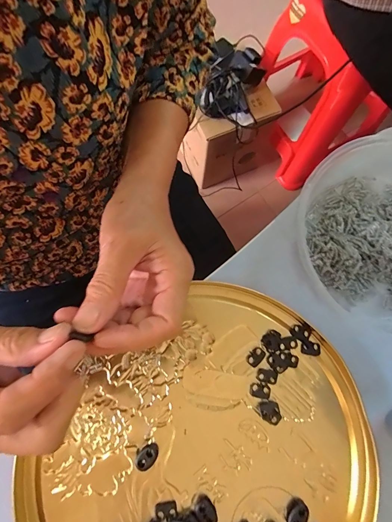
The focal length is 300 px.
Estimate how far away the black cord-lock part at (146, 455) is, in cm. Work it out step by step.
Edge pixels: (146, 444), (146, 470)
True span ≈ 2.3 cm
Span in pixels = 470 - 444 = 26 px
Depth = focal length · true span / span in pixels = 300 · 2.3 / 26 = 26.5 cm
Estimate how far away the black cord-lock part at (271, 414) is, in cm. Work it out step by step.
Edge pixels: (270, 400), (270, 424)
True span ≈ 2.2 cm
Span in pixels = 424 - 400 = 24 px
Depth = focal length · true span / span in pixels = 300 · 2.2 / 24 = 27.5 cm
